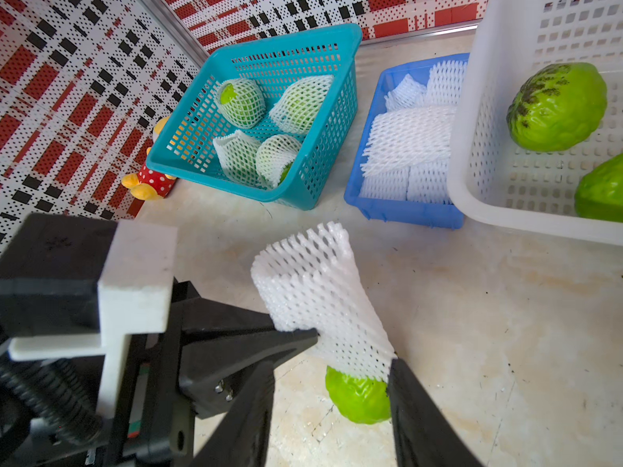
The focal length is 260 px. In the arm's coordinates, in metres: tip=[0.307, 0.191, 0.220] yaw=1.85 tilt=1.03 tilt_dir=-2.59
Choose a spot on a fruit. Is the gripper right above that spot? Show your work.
Fruit: pixel (557, 108)
Going straight down, the gripper lands at: (414, 386)
Gap right in the image ~ 0.167 m
Gap up in the image ~ 0.202 m
Image right, in the arm's axes = (cos(yaw), sin(yaw)) = (cos(1.85), sin(1.85)) = (-0.276, 0.961)
Image up, in the arm's axes = (-sin(yaw), cos(yaw)) = (-0.961, -0.276)
Move = gap right * image right + gap up * image up = 0.167 * (-0.276, 0.961) + 0.202 * (-0.961, -0.276) = (-0.240, 0.105) m
New position = tip + move = (0.307, 0.191) + (-0.240, 0.105) = (0.067, 0.296) m
Distance to move = sqrt((-0.240)**2 + 0.105**2) = 0.262 m
Lined up (within 0.02 m)? 0.262 >= 0.02, so no
